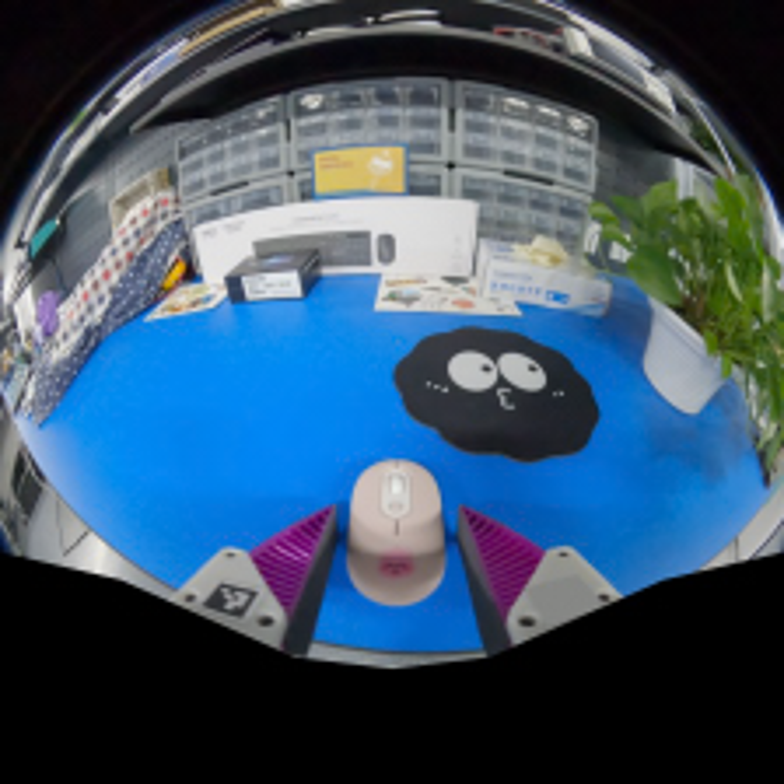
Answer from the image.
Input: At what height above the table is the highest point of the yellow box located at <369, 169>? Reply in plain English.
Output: It reaches 0.220 meters.
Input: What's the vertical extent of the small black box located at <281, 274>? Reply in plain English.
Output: I'd say 0.055 meters.
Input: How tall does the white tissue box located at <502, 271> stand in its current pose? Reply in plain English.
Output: It stands 0.070 meters high.
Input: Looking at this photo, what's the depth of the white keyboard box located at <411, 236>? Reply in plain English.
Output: That's 0.457 meters.
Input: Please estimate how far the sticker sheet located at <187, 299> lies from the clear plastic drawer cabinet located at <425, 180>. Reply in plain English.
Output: Estimated: 0.522 meters.
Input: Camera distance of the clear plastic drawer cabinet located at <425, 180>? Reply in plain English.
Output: The depth is 0.440 meters.
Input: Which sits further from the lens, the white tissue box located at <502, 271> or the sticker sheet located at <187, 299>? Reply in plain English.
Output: The sticker sheet, it's more distant.
